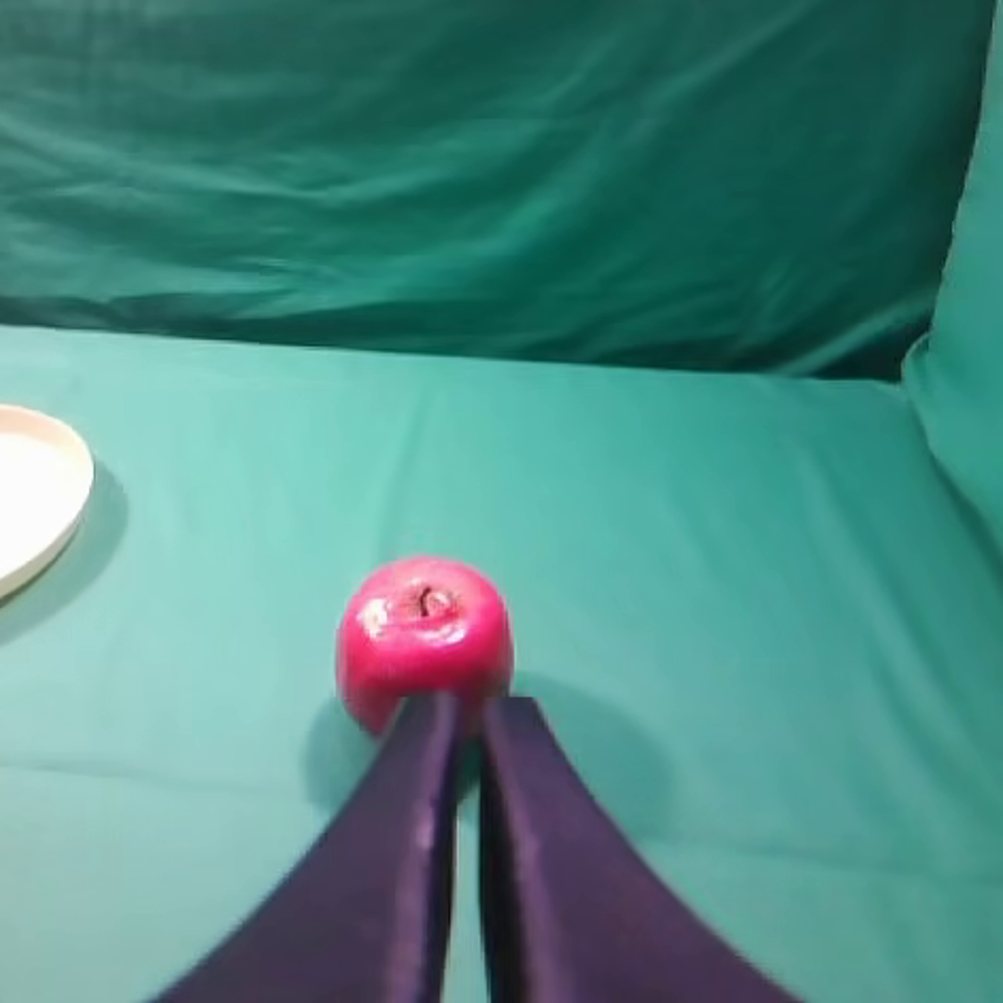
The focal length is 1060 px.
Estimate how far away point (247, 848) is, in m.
0.406
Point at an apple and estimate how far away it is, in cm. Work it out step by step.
Location: (428, 625)
Edges: (338, 647), (510, 643)
Apparent size = √((510 - 338)² + (647 - 643)²) = 172 px
Physical size ≈ 6.7 cm
Distance = focal length · physical size / apparent size = 1060 · 6.7 / 172 = 41.3 cm
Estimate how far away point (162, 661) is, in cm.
48.5
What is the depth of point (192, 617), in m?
0.509
